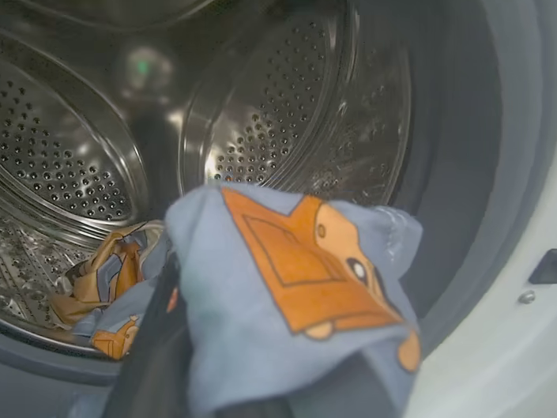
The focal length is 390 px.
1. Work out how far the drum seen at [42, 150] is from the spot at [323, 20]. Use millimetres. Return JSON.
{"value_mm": 395}
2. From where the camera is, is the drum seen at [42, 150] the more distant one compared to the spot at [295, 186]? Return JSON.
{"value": false}
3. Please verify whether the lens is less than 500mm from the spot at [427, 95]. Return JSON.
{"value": true}
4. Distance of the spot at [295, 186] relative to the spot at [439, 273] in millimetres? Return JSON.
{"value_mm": 350}
